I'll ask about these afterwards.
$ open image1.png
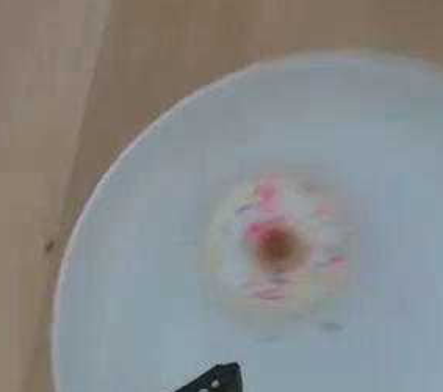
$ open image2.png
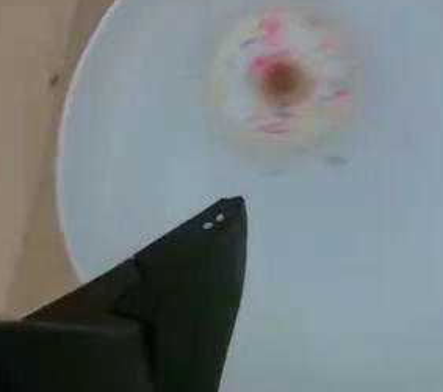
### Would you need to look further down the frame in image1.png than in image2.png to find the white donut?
Yes.

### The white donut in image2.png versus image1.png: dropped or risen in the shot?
Risen.

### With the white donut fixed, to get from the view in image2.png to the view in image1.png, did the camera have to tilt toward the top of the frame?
Yes.

